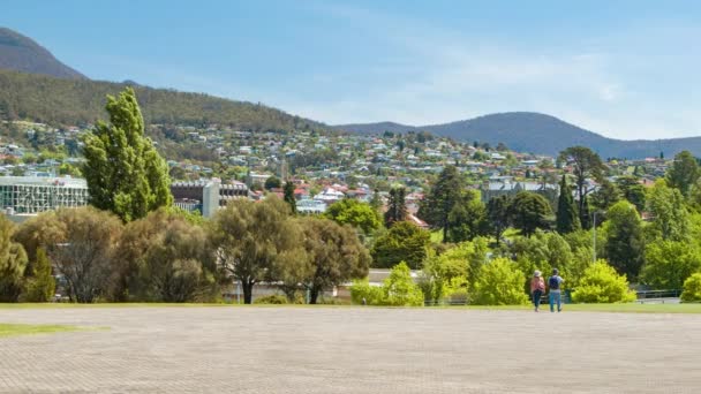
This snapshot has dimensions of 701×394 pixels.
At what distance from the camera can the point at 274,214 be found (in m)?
49.0

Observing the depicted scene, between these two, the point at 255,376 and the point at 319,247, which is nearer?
the point at 255,376

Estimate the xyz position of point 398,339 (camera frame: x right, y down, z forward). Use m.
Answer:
(1.09, 3.24, 22.41)

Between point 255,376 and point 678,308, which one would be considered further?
point 678,308

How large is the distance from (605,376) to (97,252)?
120 ft

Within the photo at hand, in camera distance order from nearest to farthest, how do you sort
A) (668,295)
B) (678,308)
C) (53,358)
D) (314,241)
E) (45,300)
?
(53,358) < (678,308) < (45,300) < (314,241) < (668,295)

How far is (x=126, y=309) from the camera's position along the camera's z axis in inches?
1388

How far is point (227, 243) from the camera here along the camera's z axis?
4784cm

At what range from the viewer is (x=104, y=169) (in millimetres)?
53094

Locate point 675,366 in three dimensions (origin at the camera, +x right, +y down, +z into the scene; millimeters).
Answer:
(5496, 2880, 16656)

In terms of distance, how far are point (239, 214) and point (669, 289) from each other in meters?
42.3

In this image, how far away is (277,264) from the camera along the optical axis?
48.0 m

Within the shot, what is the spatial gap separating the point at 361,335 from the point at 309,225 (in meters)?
35.8

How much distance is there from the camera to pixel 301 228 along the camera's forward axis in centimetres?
5572

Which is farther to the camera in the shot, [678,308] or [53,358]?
[678,308]

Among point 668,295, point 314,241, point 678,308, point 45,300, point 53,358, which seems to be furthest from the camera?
point 668,295

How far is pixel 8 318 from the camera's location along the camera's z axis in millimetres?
29344

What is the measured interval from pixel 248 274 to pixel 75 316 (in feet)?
58.5

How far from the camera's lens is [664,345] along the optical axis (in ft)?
67.0

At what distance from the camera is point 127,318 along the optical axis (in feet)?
96.5

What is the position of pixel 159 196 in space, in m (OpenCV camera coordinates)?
(-10.67, -0.03, 55.00)

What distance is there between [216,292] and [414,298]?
22.2 meters

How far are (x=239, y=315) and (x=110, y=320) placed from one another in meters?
4.77
